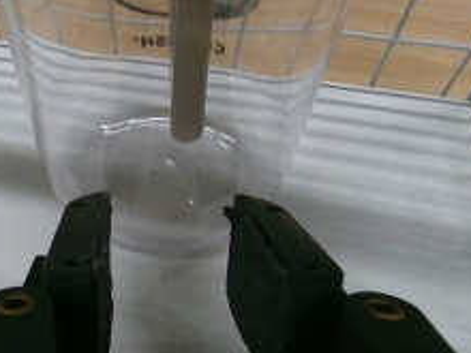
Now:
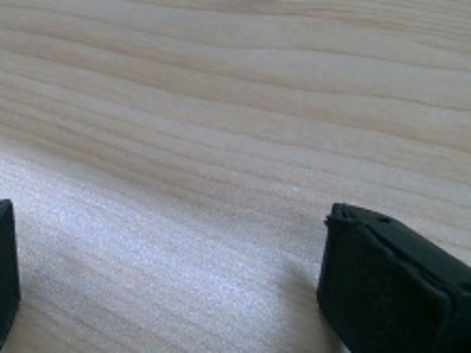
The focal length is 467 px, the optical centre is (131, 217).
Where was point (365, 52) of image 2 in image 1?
out of view
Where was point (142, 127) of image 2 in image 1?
out of view
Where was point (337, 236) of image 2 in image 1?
on the gripper
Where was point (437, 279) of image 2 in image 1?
on the gripper
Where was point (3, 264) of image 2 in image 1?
on the gripper
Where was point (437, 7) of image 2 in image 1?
out of view
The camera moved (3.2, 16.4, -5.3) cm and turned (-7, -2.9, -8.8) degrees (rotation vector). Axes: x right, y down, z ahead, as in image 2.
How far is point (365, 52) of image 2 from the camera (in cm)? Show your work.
Match in image 1: out of view, so can't triangulate
Depth: about 14.4 cm
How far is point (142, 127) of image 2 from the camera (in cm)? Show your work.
Match in image 1: out of view, so can't triangulate
Depth: about 12.9 cm
